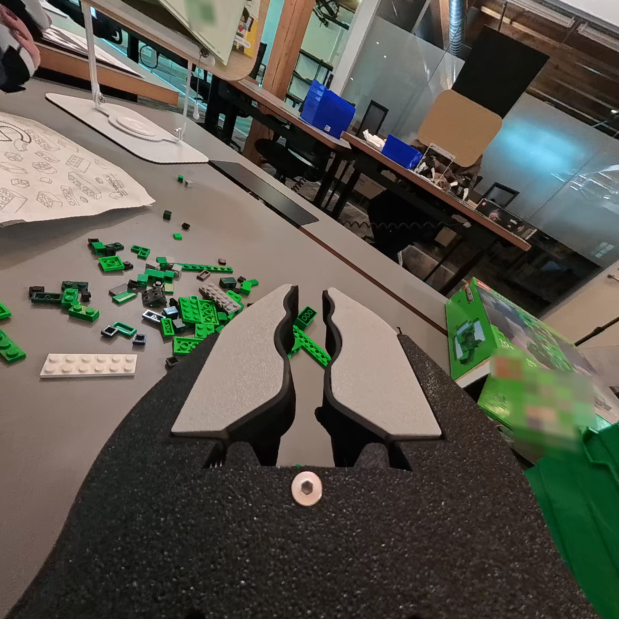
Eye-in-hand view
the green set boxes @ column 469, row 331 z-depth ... 38.8 cm
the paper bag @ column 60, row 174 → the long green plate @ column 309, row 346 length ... 30.2 cm
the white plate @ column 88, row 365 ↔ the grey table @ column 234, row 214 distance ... 32.2 cm
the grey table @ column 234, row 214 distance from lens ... 43.0 cm
